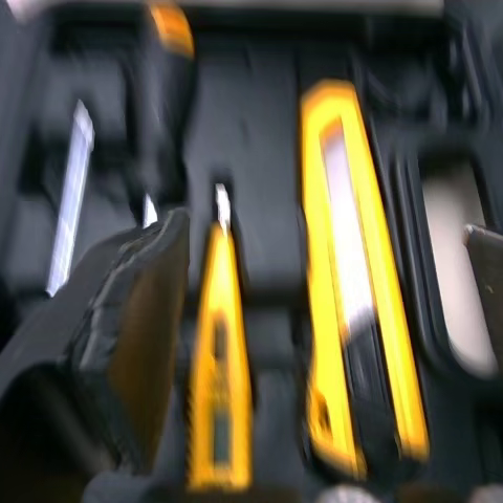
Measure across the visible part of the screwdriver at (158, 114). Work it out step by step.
Real size: about 1.7 cm
Endpoints: (136, 113), (186, 117)
Size in the image = sqrt((186 - 136)^2 + (117 - 113)^2) = 50 px
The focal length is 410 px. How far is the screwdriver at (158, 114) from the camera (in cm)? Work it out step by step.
Distance = focal length * real size / size in the image = 410 * 1.7 / 50 = 13.9 cm
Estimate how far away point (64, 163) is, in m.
0.137
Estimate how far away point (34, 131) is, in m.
0.139
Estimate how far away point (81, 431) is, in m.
0.060
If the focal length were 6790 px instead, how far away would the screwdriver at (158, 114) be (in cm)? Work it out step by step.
Distance = focal length * real size / size in the image = 6790 * 1.7 / 50 = 230.9 cm
